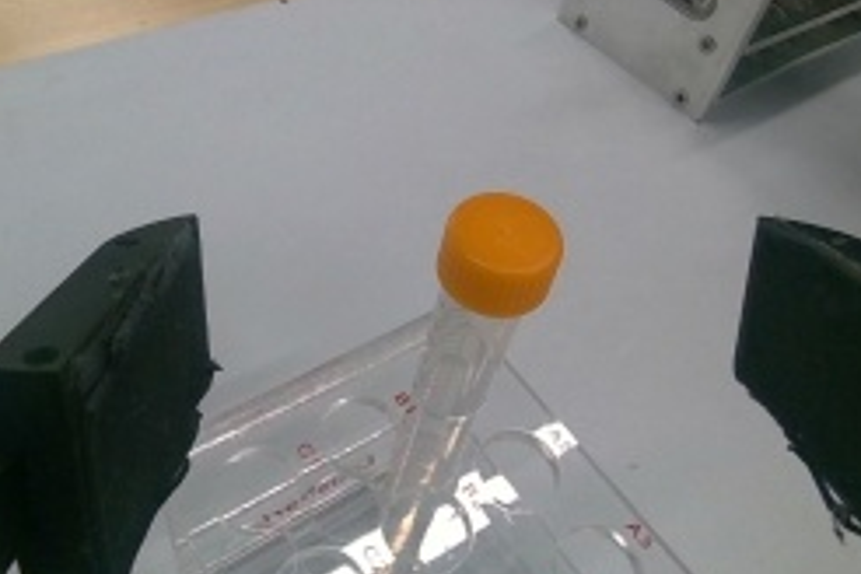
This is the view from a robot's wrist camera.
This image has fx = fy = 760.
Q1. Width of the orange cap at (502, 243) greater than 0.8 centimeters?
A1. Yes.

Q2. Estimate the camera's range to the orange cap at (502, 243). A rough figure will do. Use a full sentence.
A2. From the lens, the orange cap at (502, 243) is about 13 centimeters away.

